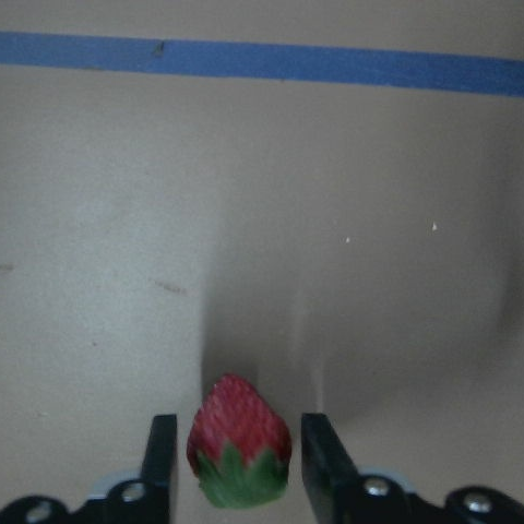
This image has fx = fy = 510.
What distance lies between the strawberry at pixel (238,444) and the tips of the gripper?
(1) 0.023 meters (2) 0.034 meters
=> 1
